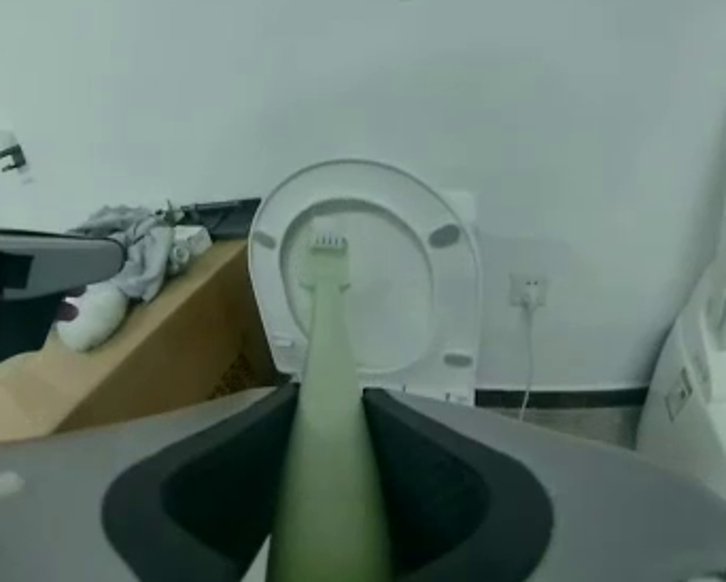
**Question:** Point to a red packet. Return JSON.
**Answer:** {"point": null}

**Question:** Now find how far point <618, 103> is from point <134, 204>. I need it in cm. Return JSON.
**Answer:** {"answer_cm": 115.8}

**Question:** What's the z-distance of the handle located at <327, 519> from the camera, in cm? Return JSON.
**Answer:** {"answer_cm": 8.1}

